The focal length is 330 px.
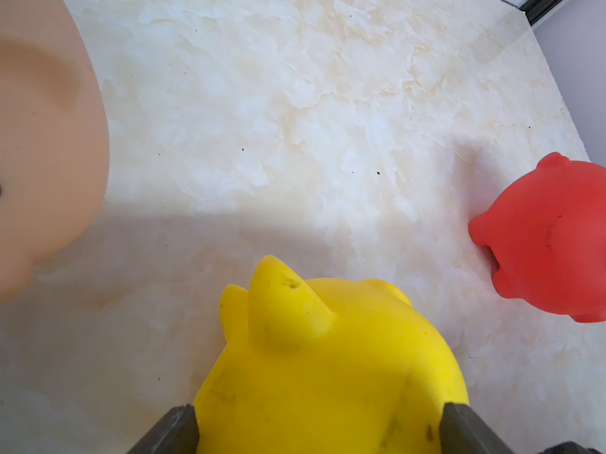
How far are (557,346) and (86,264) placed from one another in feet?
1.274

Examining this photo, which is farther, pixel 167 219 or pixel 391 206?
pixel 391 206

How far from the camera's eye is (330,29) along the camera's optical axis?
29.2 centimetres

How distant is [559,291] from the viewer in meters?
0.236

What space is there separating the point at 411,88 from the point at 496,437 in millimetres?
308

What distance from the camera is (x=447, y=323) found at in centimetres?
24.7

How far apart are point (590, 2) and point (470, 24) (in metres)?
0.302

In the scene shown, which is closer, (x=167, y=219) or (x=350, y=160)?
(x=167, y=219)

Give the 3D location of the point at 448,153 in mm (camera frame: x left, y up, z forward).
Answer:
(-142, 67, 319)

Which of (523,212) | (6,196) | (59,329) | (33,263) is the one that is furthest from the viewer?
(523,212)

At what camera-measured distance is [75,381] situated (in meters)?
0.137

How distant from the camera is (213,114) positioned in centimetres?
20.9

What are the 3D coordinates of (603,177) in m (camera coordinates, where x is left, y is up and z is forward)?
(-0.218, 0.033, 0.232)

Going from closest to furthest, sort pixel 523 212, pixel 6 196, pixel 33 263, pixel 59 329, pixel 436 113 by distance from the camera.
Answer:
pixel 6 196, pixel 33 263, pixel 59 329, pixel 523 212, pixel 436 113

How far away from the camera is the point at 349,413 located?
8.1 centimetres

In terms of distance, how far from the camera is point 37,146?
0.084 m

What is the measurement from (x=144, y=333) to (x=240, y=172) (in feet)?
0.326

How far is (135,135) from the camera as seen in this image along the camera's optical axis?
0.596ft

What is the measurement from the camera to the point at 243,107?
221 mm

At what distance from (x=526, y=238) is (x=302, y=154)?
18.1 centimetres

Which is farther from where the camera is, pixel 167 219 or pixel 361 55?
pixel 361 55

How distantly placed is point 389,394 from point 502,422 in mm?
226

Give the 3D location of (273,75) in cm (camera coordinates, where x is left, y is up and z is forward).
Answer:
(2.1, 10.2, 24.3)
